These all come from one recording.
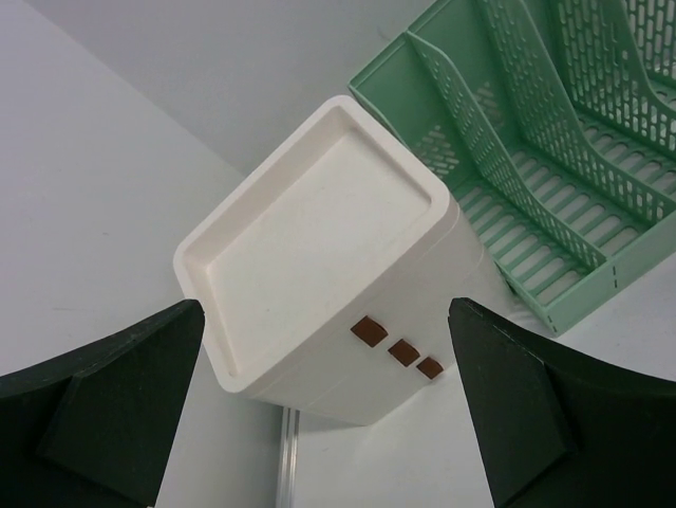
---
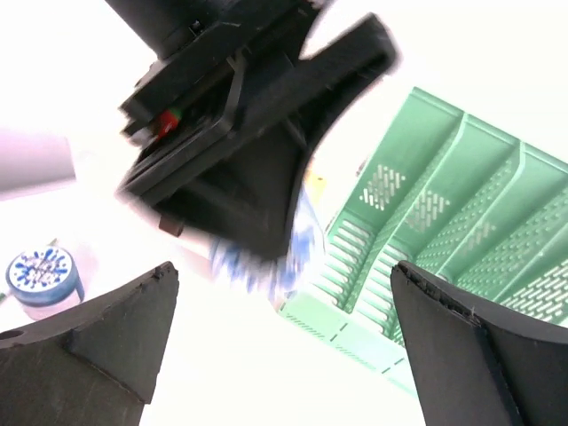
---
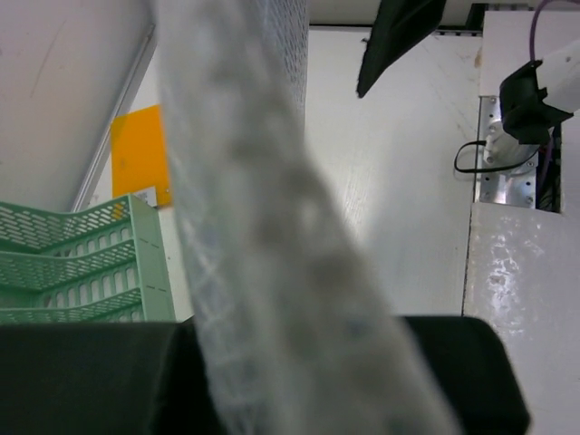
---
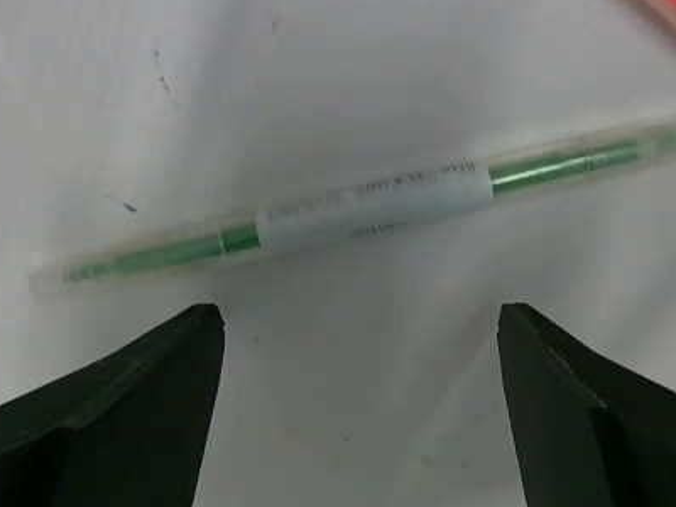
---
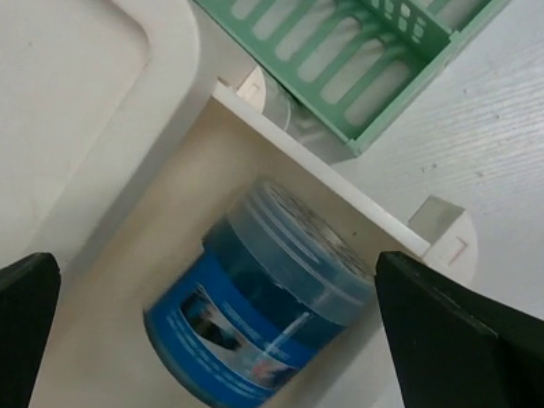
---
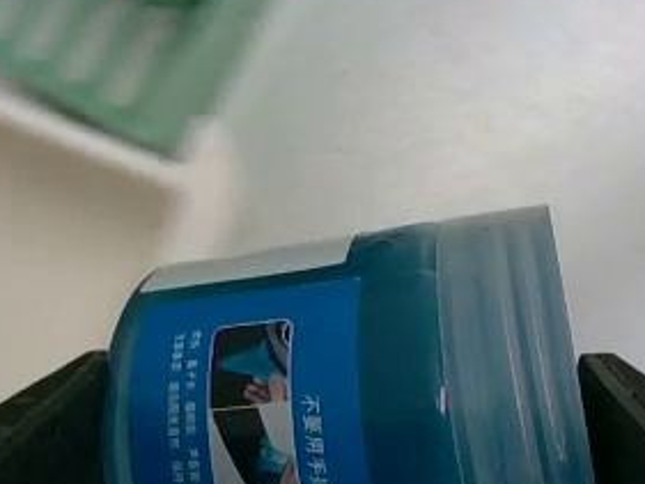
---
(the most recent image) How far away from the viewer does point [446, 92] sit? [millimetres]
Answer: 463
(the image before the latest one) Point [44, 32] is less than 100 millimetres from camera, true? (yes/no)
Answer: no
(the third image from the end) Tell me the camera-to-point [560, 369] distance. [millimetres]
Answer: 101
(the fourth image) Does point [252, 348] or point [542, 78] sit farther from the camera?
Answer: point [252, 348]
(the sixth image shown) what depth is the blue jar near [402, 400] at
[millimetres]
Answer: 117
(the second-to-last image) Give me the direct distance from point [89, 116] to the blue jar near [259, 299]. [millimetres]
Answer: 83
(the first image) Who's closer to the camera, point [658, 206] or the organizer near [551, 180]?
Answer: point [658, 206]
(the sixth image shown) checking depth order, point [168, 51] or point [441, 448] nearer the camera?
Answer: point [441, 448]
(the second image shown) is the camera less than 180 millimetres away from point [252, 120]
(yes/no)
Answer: yes
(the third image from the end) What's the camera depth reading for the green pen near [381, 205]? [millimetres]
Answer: 145
